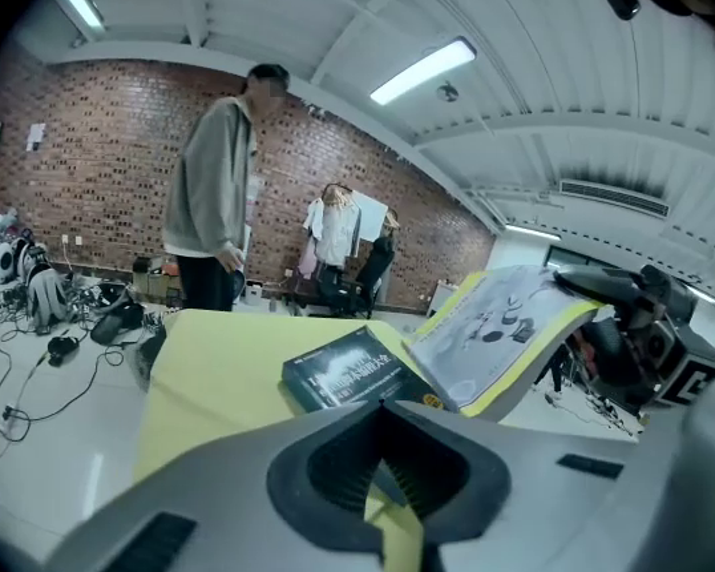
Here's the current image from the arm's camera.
Depth comparison between pixel 283,148 and the blue book at 347,371: which is farther?
Pixel 283,148
Give the 3D distance separating pixel 283,148 and the blue book at 347,371.
2.62 metres
How far away from the viewer does pixel 387,250 sit?
2.09 metres
Which is at less depth: pixel 312,287 or pixel 524,418?
Pixel 524,418
How distant is pixel 259,210 from pixel 312,287?
1.17 metres
What's the range from the camera to pixel 259,210?
2.19 metres
